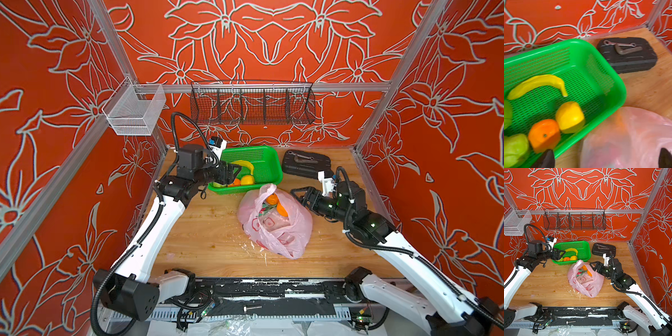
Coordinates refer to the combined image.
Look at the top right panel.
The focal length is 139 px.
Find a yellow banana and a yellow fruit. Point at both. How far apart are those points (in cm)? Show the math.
Yellow banana: at (537, 84), depth ≈ 41.6 cm
Yellow fruit: at (570, 117), depth ≈ 34.1 cm
Difference in the image plane ≈ 14.0 cm
Depth difference = 41.6 - 34.1 = 7.5 cm
Total distance = √(difference in the image plane² + depth difference²) = √(14.0² + 7.5²) = 15.9 cm
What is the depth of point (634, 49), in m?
0.557
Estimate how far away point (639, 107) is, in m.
0.504
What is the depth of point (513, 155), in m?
0.281
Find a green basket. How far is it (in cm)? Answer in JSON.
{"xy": [620, 90], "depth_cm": 40.9}
